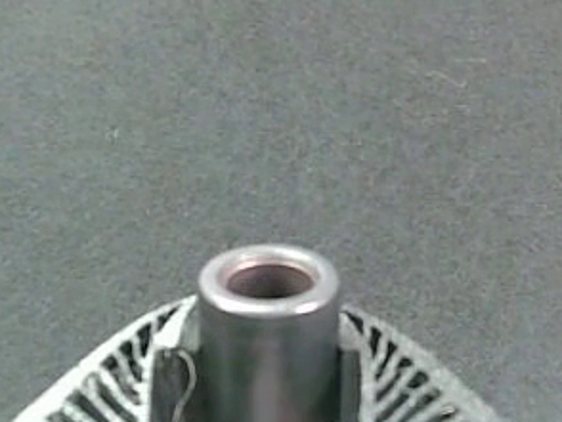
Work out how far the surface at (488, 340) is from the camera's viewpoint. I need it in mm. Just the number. 240
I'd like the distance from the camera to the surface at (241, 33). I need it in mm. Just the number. 299
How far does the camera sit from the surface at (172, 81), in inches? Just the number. 11.0
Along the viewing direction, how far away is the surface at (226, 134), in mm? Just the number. 269
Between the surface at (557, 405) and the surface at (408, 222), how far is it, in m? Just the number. 0.066
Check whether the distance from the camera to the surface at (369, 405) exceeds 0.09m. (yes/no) yes
